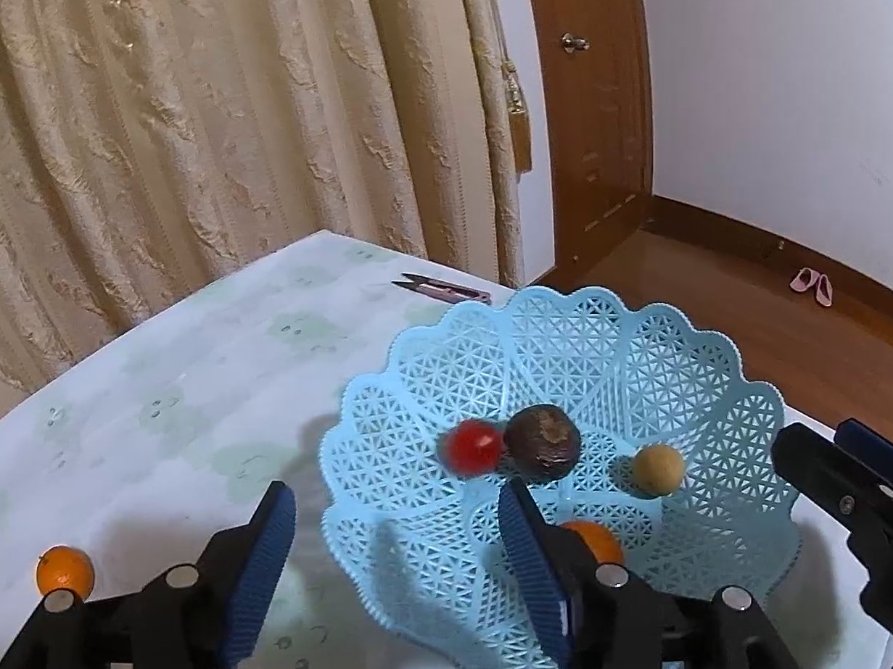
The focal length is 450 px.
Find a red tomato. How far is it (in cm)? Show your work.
Pixel: (473, 447)
Opposite edges: (443, 447), (503, 447)
Span in pixels = 503 - 443 = 60 px
Actual span ≈ 2.9 cm
Distance = focal length × actual span / span in pixels = 450 × 2.9 / 60 = 21.8 cm
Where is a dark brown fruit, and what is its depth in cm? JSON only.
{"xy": [543, 441], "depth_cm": 20.2}
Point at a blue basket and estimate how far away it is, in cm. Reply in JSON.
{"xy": [677, 345], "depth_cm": 20.9}
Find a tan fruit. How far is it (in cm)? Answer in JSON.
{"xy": [658, 469], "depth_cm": 18.0}
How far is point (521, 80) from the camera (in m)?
1.039
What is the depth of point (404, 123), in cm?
77.3
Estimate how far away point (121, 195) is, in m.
0.553
